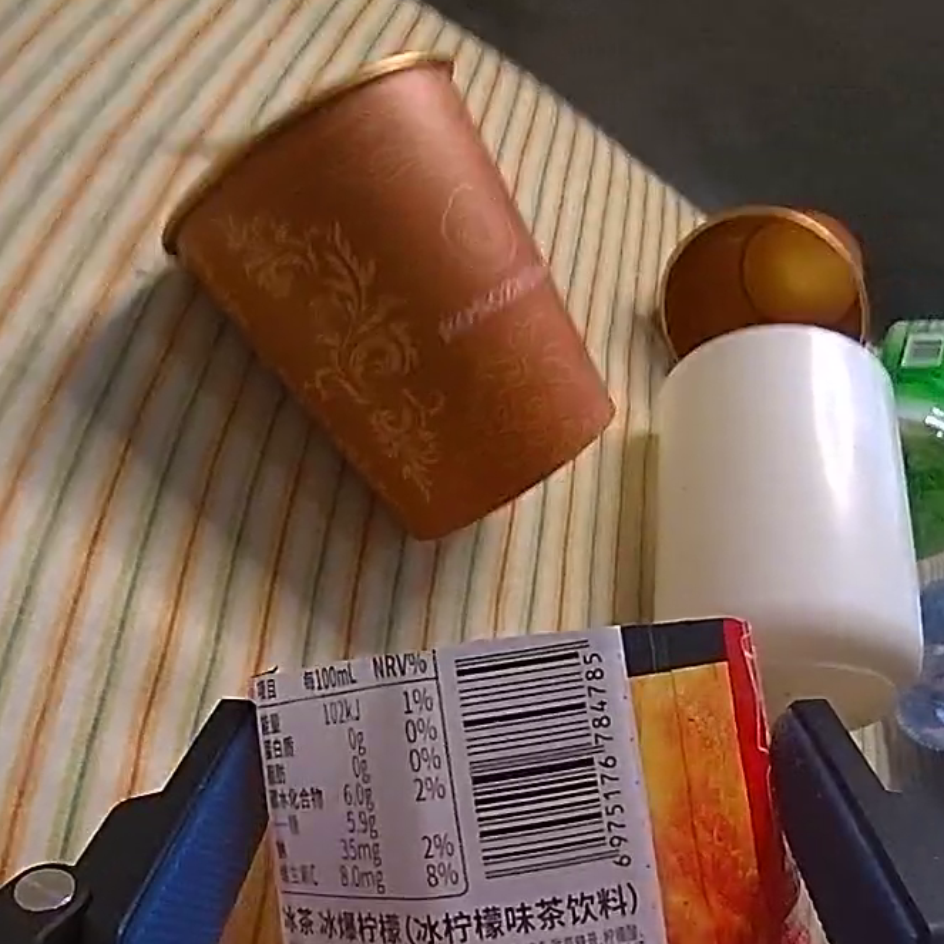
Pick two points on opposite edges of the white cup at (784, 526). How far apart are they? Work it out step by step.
Real size ≈ 6.7 cm
Edge pixels: (654, 526), (909, 526)
Size in pixels = 909 - 654 = 255 px
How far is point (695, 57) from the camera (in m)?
0.361
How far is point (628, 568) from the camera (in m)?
0.242
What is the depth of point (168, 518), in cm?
16.1
